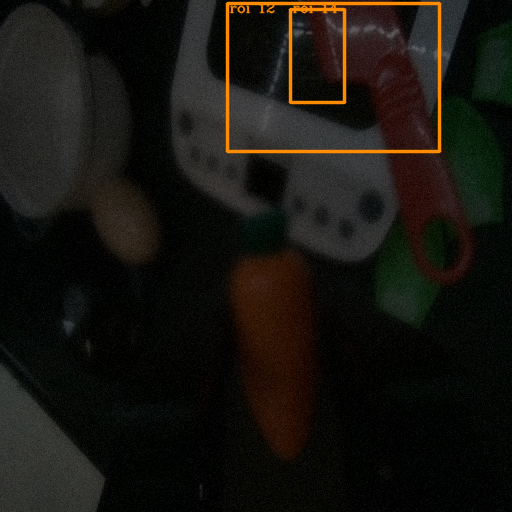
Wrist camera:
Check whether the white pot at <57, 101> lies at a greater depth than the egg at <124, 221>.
Yes.
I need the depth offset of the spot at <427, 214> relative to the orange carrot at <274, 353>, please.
Close to 3.6 centimeters.
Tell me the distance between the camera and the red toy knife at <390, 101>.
14.9 centimeters from the camera.
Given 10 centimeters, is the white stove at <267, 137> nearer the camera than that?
No.
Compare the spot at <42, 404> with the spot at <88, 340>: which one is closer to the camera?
Closer: the spot at <88, 340>
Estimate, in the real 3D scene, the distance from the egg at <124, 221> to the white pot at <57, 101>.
Straight line: 10.2 centimeters.
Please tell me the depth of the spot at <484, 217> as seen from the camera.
Around 15.9 centimeters.
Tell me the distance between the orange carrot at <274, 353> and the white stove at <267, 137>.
Estimated: 9.2 centimeters.
